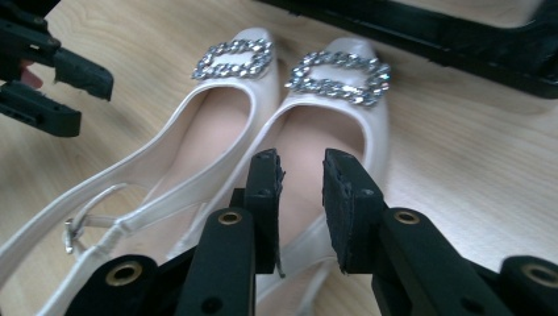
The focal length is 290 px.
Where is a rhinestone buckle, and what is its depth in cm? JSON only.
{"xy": [363, 95], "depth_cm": 15.7}
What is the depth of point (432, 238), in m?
0.06
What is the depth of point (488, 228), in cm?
15.1
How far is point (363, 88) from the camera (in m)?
0.16
